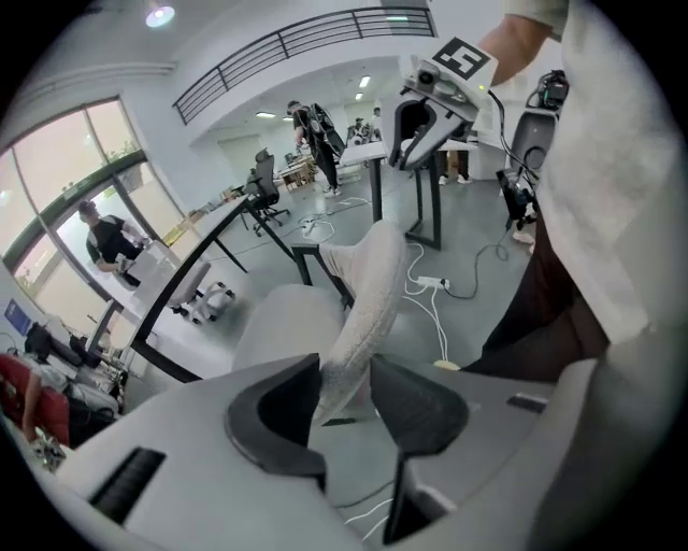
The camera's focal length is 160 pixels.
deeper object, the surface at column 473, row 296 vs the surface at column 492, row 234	The surface at column 492, row 234
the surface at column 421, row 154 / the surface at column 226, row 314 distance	1.802 m
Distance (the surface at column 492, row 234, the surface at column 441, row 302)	0.926 m
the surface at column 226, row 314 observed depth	1.358 m
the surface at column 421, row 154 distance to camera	0.147 m
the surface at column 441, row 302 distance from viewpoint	0.902 m
